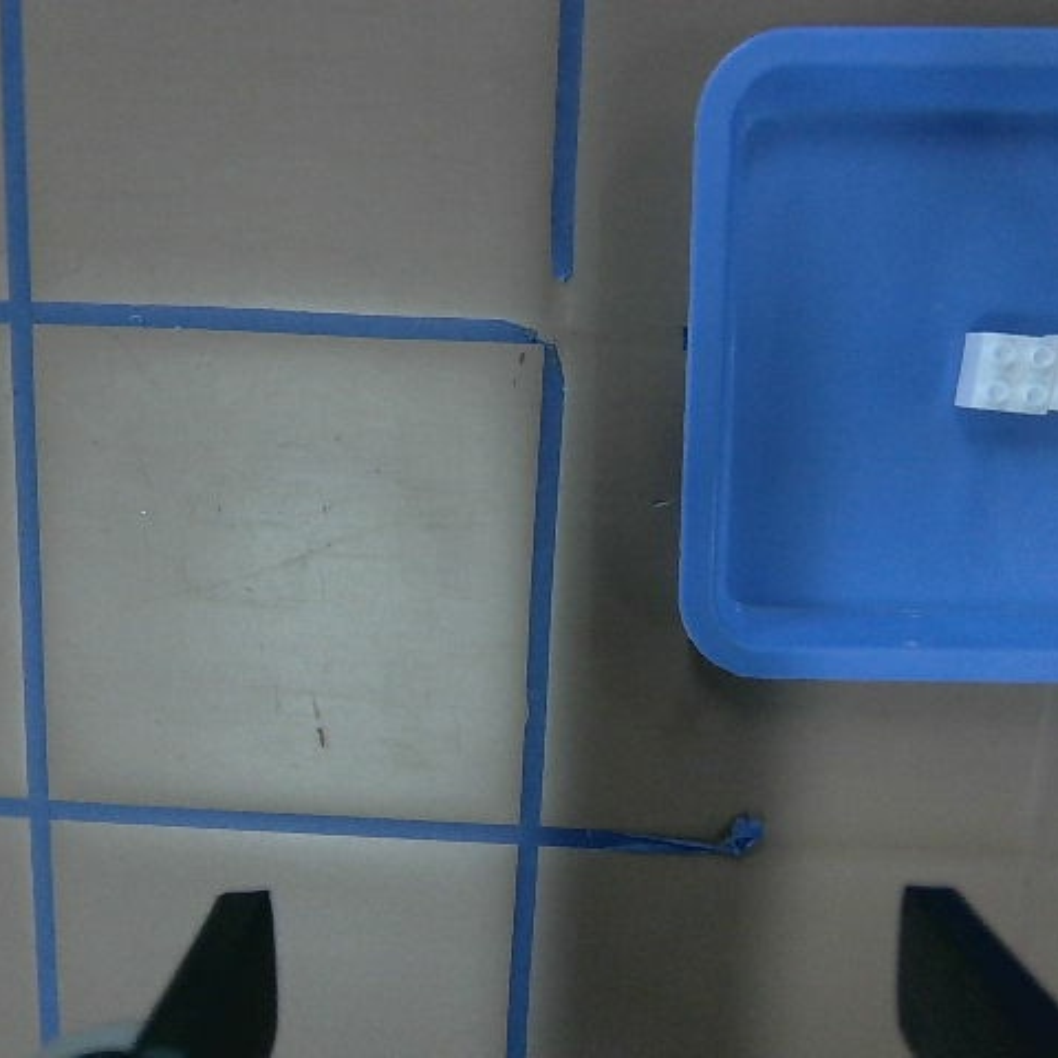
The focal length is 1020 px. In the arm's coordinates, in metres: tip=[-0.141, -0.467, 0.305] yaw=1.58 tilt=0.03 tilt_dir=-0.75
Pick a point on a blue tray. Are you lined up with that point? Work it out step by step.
Blue tray: at (911, 188)
Where the gripper would land: (560, 563)
Offset right in the image ≈ 0.152 m
Offset up in the image ≈ 0.163 m
Image right, in the arm's axes = (cos(yaw), sin(yaw)) = (cos(1.58), sin(1.58)) = (-0.009, 1.000)
Image up, in the arm's axes = (-sin(yaw), cos(yaw)) = (-1.000, -0.009)
Move = offset right × image right + offset up × image up = 0.152 × (-0.009, 1.000) + 0.163 × (-1.000, -0.009) = (-0.164, 0.151) m
Goal = tip + move = (-0.141, -0.467) + (-0.164, 0.151) = (-0.305, -0.316) m
Distance to move = √((-0.164)² + 0.151²) = 0.223 m
Lined up (within 0.02 m)? 0.223 ≥ 0.02, so no
